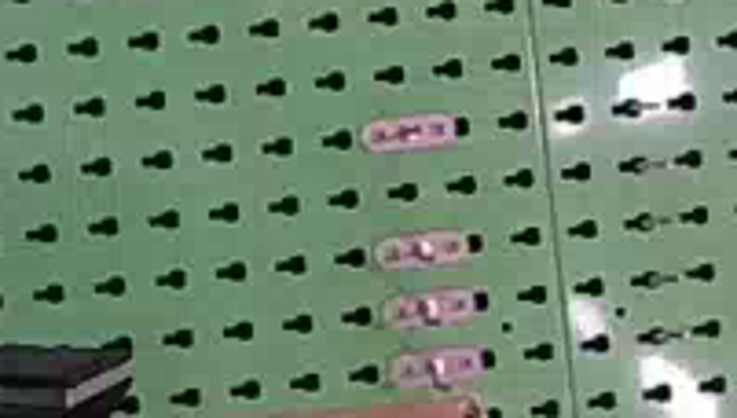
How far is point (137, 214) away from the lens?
26.42 inches

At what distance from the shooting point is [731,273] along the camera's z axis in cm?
64.9

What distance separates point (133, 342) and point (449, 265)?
26.4cm

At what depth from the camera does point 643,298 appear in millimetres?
655

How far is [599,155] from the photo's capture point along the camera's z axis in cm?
64.8

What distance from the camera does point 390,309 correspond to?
668 mm

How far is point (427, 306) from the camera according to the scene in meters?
0.666

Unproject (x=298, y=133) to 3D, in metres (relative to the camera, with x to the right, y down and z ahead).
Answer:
(-0.055, -0.062, 0.660)

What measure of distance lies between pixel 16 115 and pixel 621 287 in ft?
1.702

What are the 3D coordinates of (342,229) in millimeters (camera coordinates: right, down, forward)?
(-19, 16, 664)

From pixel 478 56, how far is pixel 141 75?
0.902ft

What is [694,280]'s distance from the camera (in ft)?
2.134

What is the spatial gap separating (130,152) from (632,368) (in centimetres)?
45.4

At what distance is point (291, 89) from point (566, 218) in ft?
0.826

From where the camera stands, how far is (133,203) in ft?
2.201

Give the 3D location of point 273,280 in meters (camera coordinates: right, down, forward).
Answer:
(-0.075, 0.058, 0.670)

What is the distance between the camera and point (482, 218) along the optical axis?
0.658 metres

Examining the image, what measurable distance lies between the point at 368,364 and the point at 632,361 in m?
0.223
